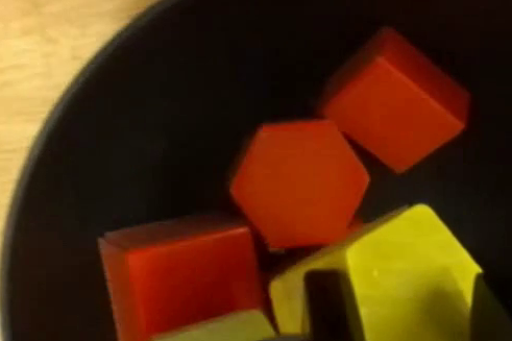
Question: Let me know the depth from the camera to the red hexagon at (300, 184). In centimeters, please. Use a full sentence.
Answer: The camera is separated from the red hexagon at (300, 184) by 21.1 cm.

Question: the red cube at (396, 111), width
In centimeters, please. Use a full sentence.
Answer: From the image, the width of the red cube at (396, 111) is estimated at 3.5 cm.

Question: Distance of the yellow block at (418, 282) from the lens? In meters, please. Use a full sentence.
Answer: Relative to the camera, the yellow block at (418, 282) sits at a depth of 0.171 m.

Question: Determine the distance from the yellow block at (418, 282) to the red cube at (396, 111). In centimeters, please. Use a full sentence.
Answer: The yellow block at (418, 282) and the red cube at (396, 111) are 6.0 cm apart.

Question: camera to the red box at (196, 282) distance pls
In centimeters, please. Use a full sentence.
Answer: The range from the camera to the red box at (196, 282) is 19.7 cm.

